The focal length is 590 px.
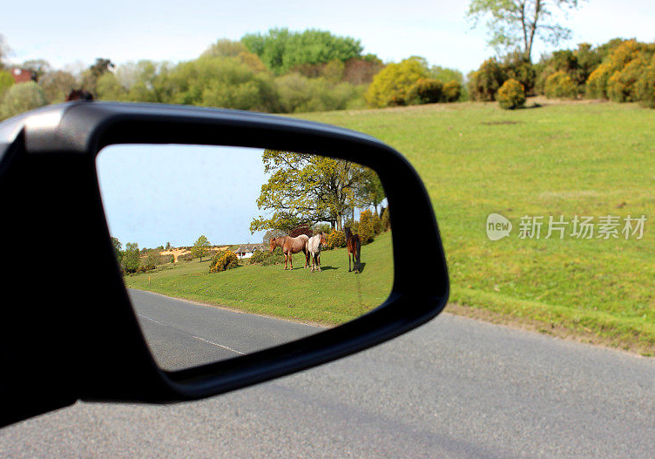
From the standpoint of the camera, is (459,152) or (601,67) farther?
(601,67)

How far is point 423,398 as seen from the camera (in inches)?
178

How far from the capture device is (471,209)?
13798 mm

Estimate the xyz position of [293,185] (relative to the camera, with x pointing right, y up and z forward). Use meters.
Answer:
(-0.07, 0.09, 1.28)

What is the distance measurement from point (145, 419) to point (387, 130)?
2184cm

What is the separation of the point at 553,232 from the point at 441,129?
13.3 meters

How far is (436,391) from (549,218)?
9.09 metres

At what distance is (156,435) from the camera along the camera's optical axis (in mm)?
3743

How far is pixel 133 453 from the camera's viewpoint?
11.5ft

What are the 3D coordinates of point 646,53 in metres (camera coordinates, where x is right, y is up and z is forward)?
(13.62, 7.51, 24.98)

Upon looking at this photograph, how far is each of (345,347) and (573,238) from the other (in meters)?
10.8

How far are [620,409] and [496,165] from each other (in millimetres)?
14874

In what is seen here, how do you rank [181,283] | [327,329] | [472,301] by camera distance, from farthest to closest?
1. [472,301]
2. [327,329]
3. [181,283]

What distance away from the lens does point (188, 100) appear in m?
39.6

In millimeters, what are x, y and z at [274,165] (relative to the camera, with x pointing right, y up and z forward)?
(-112, 136, 1256)

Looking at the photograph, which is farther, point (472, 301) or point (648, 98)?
point (648, 98)

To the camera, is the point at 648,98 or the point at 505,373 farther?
the point at 648,98

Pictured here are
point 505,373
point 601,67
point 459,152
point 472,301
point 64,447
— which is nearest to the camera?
point 64,447

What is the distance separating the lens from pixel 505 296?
26.5ft

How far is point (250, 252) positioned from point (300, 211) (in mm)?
146

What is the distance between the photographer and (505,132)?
2258 centimetres

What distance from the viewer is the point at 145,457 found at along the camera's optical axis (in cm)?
345

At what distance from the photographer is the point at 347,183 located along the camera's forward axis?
146cm
